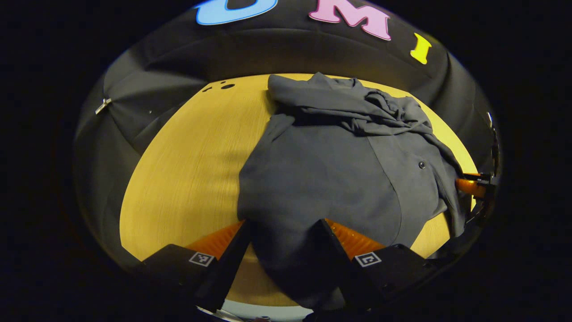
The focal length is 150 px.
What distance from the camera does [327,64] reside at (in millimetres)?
437

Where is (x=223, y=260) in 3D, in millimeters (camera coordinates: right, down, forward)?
(-39, 69, 64)

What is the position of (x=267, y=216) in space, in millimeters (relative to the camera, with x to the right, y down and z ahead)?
(-20, 65, 148)

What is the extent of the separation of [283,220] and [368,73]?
0.739 metres

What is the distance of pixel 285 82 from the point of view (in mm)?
277

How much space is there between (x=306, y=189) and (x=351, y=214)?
66 mm

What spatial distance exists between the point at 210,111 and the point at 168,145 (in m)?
0.151

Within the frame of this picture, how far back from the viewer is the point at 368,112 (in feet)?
0.733

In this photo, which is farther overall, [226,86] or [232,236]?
[226,86]

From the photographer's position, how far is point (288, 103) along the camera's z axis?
0.808ft

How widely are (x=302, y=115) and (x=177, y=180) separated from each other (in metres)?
0.257

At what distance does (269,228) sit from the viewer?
13.9 cm

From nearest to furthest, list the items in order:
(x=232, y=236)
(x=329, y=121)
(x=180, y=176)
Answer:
(x=232, y=236)
(x=180, y=176)
(x=329, y=121)

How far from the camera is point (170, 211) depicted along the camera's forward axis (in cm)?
15.2

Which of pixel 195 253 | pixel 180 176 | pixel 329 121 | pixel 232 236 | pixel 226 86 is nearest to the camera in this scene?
pixel 195 253

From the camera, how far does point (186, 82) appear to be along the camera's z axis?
1.395 ft

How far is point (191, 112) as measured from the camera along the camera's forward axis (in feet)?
1.086

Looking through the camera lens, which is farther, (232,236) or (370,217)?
(370,217)

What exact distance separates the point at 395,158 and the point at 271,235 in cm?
23.4

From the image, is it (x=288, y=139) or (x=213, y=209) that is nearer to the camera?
(x=213, y=209)

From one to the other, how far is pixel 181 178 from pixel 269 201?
155mm

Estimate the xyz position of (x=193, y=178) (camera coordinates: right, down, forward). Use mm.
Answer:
(-142, 25, 189)

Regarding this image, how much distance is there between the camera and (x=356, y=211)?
14.8cm
